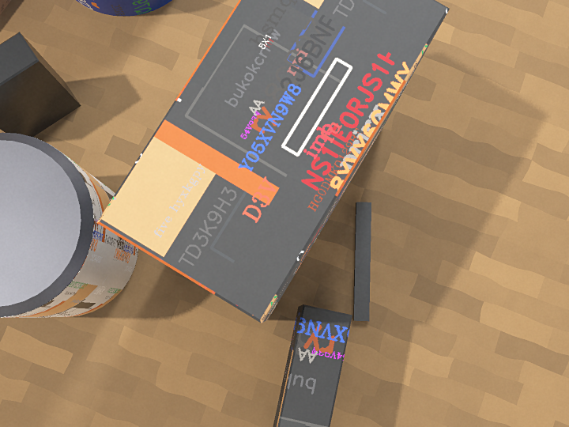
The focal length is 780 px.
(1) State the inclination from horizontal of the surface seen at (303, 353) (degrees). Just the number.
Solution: 0
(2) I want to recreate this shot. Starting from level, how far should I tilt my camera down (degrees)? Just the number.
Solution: 83
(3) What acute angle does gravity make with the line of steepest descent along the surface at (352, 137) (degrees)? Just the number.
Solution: 90
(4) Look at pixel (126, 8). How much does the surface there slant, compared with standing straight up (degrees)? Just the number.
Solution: 4
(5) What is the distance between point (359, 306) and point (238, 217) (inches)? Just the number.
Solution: 6.8
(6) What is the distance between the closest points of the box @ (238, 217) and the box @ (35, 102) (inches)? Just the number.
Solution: 3.4
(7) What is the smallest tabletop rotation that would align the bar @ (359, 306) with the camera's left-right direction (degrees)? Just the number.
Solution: 88
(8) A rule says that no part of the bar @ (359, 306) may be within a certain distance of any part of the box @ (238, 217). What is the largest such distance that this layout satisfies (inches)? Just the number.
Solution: 0.3
